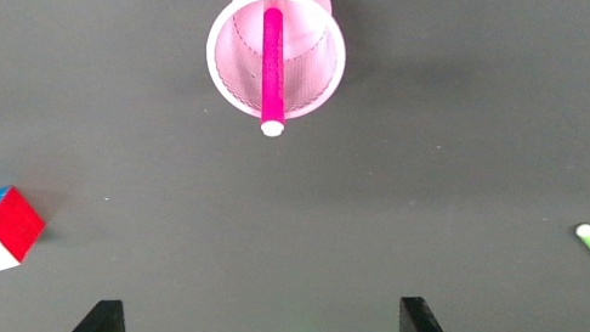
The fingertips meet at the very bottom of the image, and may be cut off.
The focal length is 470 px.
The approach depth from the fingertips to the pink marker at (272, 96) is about 16 cm.
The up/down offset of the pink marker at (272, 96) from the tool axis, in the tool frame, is 8 cm up.
